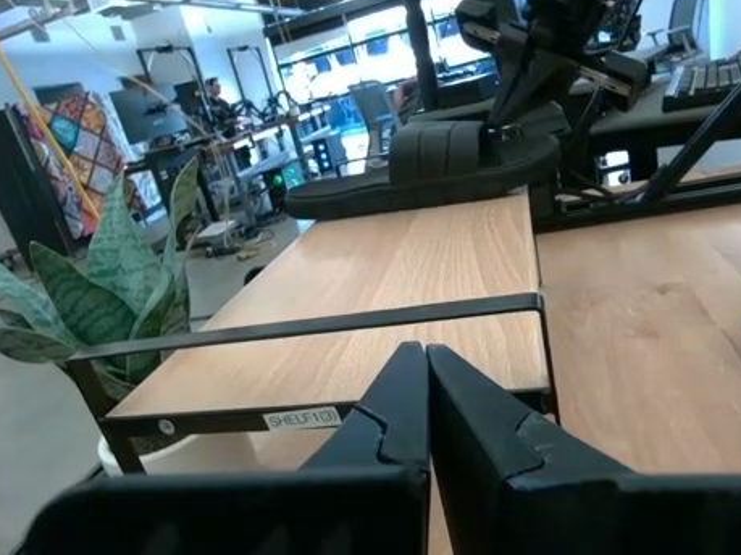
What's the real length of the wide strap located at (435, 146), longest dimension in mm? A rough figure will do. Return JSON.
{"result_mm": 71}
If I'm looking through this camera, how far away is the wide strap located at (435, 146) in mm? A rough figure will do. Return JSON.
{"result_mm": 424}
